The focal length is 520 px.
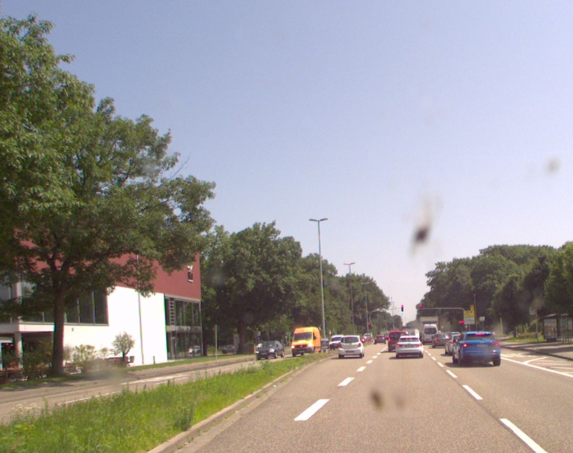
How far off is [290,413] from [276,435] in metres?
2.14

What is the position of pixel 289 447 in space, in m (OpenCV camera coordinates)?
(0.03, 2.91, 6.65)

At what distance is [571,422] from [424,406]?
10.8 ft

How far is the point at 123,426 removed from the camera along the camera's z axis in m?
7.05

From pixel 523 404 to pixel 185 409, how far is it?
6.51 metres

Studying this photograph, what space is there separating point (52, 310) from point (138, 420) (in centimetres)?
2401

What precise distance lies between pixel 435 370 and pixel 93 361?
2694 centimetres

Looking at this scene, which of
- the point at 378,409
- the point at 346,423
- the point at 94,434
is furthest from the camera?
the point at 378,409

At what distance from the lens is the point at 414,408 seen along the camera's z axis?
967cm

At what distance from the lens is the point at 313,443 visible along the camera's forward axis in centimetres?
691

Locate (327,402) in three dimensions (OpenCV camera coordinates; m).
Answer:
(0.94, 3.88, 11.27)

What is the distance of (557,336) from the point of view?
138 ft

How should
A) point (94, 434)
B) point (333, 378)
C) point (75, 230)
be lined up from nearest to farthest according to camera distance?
point (94, 434) → point (333, 378) → point (75, 230)

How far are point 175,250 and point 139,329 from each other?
2382 cm

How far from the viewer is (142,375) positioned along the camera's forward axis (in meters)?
29.3

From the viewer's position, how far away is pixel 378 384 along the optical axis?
1492 centimetres

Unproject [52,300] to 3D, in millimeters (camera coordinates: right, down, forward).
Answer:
(-12388, 4249, 31178)

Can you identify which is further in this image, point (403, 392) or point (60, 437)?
point (403, 392)

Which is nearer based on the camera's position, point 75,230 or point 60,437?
point 60,437

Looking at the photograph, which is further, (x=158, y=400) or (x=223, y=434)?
(x=158, y=400)

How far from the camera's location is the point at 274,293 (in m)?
63.4

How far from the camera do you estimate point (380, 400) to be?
11151 mm

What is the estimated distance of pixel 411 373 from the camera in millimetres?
18287
